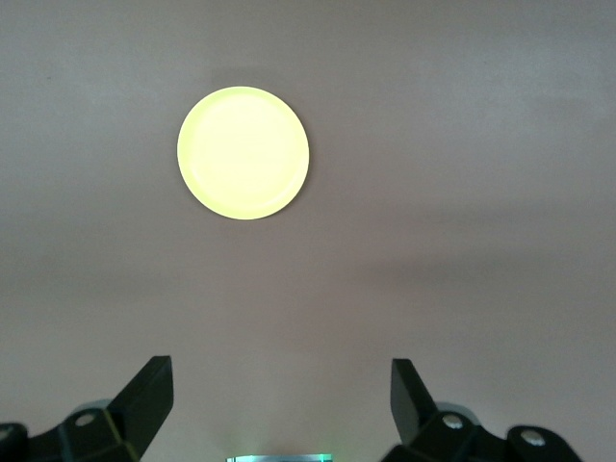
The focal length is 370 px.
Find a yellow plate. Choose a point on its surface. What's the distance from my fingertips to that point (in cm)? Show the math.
Where the fingertips would meet: pixel (285, 368), depth ≈ 16.4 cm
Yellow plate: pixel (243, 141), depth ≈ 53.5 cm
Forward = object depth − fingertip depth = 53.5 − 16.4 = 37.1 cm
Right of the fingertips ≈ -8.6 cm
Down from the fingertips ≈ -19.0 cm
Distance = √(forward² + right² + down²) = √(37.1² + (-8.6)² + (-19.0)²) = 42.6 cm
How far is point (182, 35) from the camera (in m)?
0.498
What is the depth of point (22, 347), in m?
0.609
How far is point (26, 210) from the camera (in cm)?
55.1
